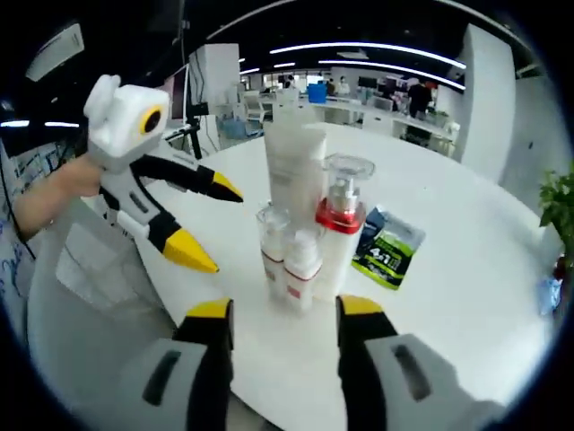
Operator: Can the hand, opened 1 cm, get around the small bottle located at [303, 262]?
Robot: No.
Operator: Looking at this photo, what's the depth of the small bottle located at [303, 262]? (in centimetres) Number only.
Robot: 14.1
